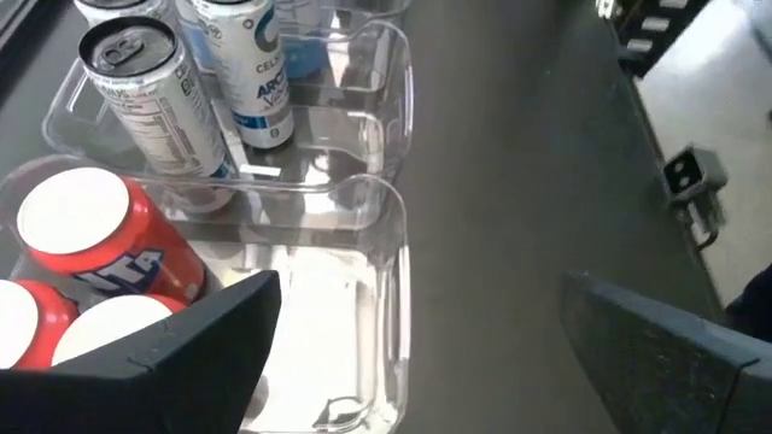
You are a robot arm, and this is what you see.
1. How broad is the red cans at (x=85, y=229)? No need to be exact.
0.06 m.
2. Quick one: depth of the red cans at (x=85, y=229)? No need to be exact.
0.20 m.
